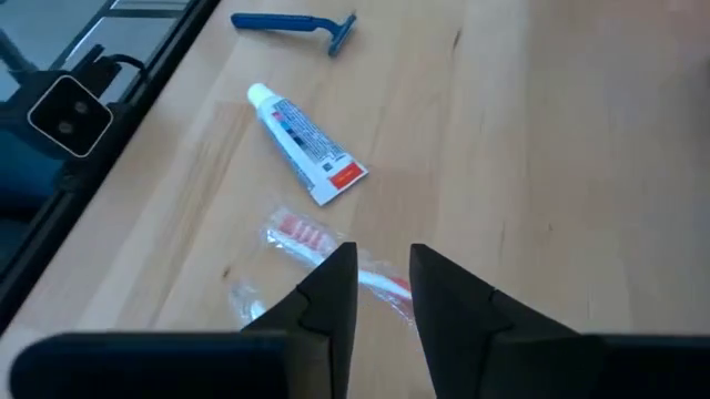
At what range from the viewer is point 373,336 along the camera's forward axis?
17.7 cm

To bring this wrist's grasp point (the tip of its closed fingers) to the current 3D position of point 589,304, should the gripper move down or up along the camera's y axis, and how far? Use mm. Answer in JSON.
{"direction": "down", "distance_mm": 32}

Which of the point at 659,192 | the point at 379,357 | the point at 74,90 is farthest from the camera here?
the point at 74,90

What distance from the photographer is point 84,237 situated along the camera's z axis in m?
0.232

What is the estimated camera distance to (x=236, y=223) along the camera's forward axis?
220 millimetres

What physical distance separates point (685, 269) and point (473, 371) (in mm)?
173

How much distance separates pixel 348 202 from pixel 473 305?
0.152m

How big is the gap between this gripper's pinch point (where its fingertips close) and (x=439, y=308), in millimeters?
31

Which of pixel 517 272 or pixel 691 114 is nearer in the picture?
pixel 517 272

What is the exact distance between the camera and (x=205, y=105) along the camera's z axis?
27.6cm

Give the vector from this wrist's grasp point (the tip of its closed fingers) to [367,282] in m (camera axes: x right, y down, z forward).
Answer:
(-0.003, 0.025, 0.074)

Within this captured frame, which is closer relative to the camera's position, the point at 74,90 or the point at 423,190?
the point at 423,190

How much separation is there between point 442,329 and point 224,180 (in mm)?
194

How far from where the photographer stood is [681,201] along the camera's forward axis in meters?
0.188

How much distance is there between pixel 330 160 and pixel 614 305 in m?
0.167

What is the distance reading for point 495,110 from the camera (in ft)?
0.768

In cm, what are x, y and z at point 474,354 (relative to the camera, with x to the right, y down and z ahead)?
(2.2, 2.8, 6.5)

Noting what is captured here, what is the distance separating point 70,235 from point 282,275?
152mm

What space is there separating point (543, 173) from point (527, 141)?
0.079 feet

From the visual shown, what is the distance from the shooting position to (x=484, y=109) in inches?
9.29

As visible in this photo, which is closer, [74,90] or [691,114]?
[691,114]

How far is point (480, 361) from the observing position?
62 millimetres

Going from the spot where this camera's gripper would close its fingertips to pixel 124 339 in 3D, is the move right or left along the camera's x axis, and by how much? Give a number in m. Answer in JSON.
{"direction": "left", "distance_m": 0.033}

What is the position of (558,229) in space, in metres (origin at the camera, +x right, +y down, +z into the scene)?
(0.109, 0.017, 0.190)

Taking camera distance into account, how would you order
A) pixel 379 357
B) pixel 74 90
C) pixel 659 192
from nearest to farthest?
pixel 379 357
pixel 659 192
pixel 74 90

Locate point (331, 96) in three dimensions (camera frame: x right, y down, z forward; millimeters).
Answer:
(-16, -73, 261)

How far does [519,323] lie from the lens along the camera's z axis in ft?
0.202
